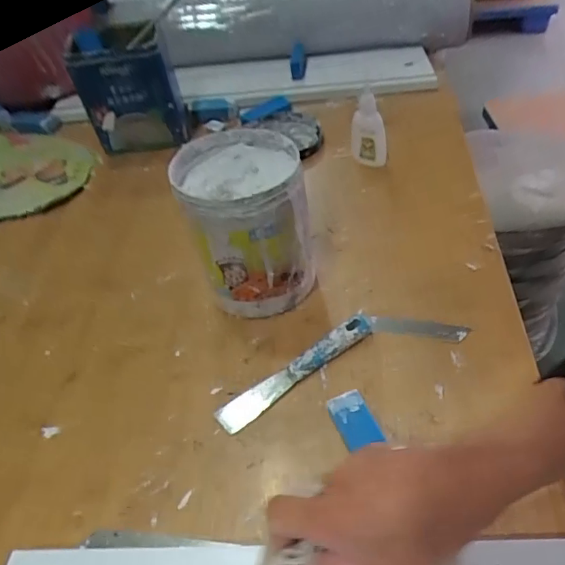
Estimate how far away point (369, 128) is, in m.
0.55
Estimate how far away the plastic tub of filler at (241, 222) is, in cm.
42.5
